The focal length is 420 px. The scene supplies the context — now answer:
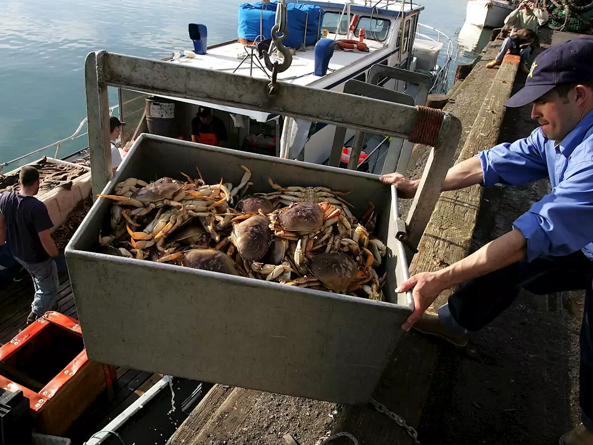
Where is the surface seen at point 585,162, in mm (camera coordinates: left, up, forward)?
(-1261, 263, 1859)

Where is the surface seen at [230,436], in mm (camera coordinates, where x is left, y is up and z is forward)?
(359, -1159, 2241)

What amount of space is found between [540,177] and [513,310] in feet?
4.08

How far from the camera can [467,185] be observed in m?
2.79

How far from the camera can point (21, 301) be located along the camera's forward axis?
212 inches

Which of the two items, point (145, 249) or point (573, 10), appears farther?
point (573, 10)

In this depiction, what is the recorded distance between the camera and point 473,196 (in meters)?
4.19

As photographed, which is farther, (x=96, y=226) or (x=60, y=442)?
(x=60, y=442)

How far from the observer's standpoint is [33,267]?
456cm

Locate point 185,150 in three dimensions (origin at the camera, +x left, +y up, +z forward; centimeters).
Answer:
(71, 46, 262)

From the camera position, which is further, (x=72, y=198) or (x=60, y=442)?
(x=72, y=198)

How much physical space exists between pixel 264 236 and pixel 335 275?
0.44 metres

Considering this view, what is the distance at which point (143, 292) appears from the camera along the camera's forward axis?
167 cm

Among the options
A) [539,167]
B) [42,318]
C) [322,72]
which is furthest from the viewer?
[322,72]

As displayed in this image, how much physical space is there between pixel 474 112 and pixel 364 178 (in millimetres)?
5595

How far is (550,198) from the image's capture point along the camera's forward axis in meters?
1.89

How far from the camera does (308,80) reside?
7.61 meters

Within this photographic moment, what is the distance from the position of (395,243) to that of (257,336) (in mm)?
830

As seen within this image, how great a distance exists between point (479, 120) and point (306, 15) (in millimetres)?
4800

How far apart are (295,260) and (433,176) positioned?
0.80 metres

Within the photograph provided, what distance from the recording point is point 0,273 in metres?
5.37

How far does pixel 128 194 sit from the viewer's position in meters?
2.24

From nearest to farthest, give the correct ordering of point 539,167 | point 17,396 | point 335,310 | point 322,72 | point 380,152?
point 335,310 → point 539,167 → point 17,396 → point 322,72 → point 380,152
